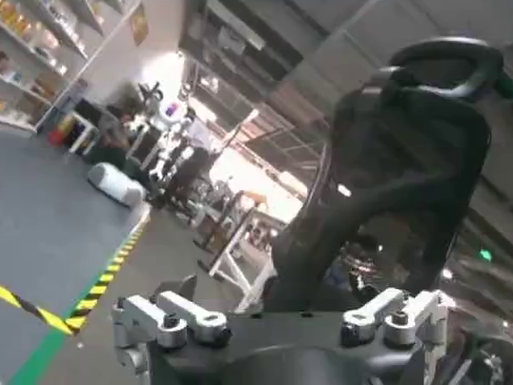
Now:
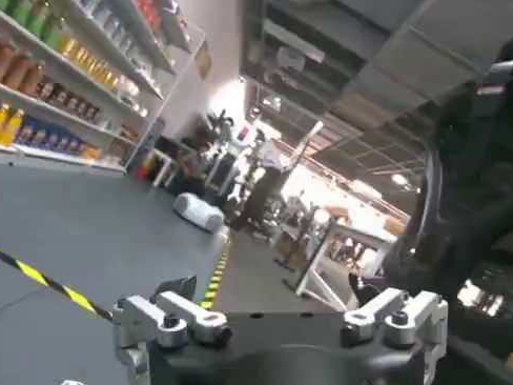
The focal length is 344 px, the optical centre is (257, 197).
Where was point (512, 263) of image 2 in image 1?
[372, 246]
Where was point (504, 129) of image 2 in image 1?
[379, 127]
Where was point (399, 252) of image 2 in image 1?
[287, 233]
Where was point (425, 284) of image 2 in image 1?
[301, 261]
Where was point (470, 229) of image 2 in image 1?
[341, 214]
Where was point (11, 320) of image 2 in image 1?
out of view
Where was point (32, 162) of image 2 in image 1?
out of view
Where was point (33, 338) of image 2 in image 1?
out of view
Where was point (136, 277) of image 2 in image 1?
[27, 243]
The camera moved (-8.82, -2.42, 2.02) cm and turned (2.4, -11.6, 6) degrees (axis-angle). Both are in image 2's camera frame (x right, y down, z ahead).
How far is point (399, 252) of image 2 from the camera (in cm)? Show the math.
Match in image 1: (287, 233)
Lens distortion: small
Corrected for the turn = (287, 233) rotated by (-2.4, 11.6, -6) degrees = (364, 242)
Disparity in x = 364 - 399 = -35 px
Pixels from centre = 364 - 257 = 107 px
Depth = (focal length * move right - pixels from centre * move ahead) / disparity = (344 * (-8.82) - 107 * 2.02) / (-35) = (-3034.08 - 216.14) / (-35) = -3250.22 / (-35) = 92.9 cm
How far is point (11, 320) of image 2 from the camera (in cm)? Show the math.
Match in image 1: out of view, so can't triangulate
Estimated depth ~ 91.3 cm
